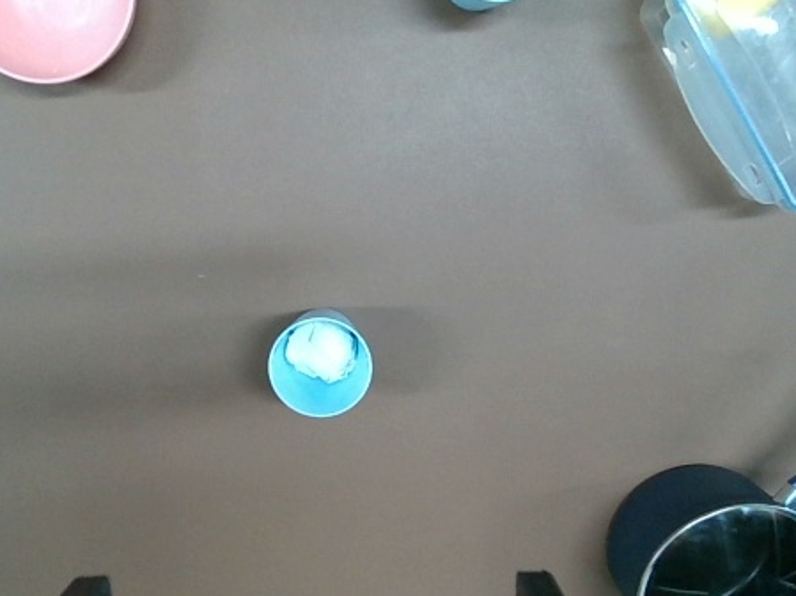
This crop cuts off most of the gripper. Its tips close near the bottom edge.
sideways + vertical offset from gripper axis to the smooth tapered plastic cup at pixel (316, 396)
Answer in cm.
left by 2.3 and down by 3.7
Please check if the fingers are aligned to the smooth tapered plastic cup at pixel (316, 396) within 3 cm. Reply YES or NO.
NO
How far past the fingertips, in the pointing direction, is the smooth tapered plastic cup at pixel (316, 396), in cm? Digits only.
38.9
